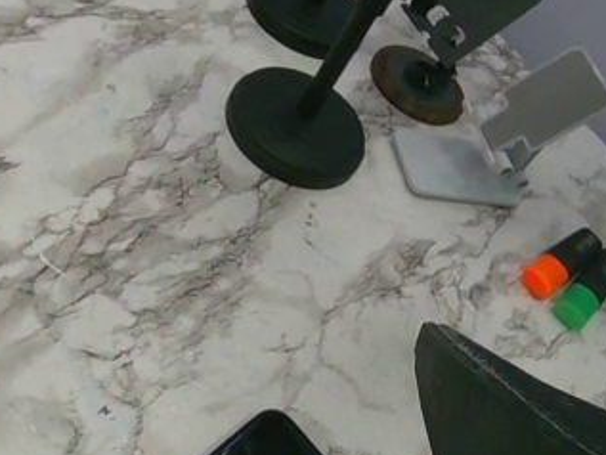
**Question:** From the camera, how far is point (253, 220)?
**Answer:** 0.515 metres

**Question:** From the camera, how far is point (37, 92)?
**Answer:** 0.496 metres

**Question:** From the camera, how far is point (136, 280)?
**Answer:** 0.445 metres

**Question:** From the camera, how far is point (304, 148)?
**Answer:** 0.556 metres

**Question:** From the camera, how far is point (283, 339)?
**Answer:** 0.467 metres

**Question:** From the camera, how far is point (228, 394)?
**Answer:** 0.427 metres

